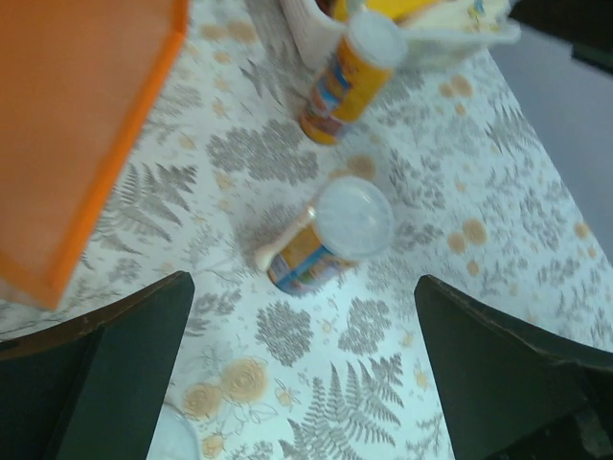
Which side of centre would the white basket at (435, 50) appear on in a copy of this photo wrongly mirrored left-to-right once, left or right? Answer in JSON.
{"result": "left"}

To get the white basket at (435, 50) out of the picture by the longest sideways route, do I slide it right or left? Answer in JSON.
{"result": "left"}

